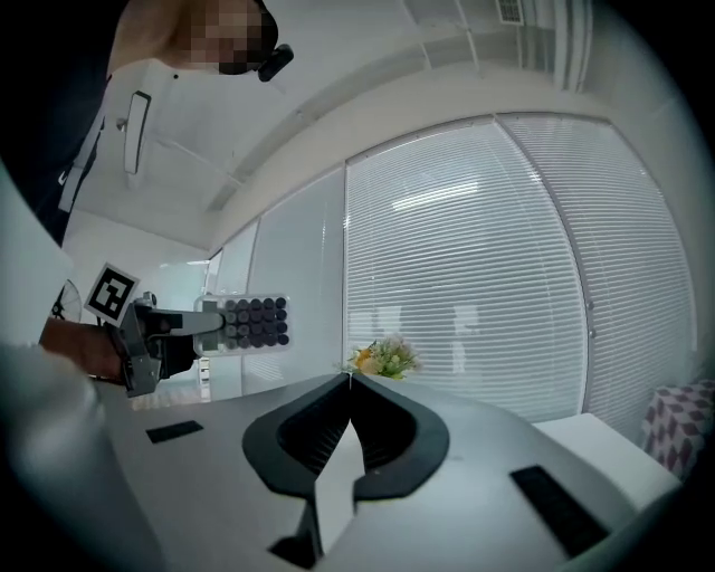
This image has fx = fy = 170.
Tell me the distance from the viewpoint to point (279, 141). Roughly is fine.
Around 1.6 m.
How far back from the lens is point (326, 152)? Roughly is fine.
Somewhere near 1.2 m.
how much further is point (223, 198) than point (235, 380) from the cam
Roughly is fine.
Looks like 1.0 m.
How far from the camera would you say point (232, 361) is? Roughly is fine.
About 1.3 m from the camera.
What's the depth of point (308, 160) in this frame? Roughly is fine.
1.3 m from the camera.
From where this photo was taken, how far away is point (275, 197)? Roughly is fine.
Estimated at 1.4 m.
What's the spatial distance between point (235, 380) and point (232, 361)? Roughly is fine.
About 0.2 m, straight-line.
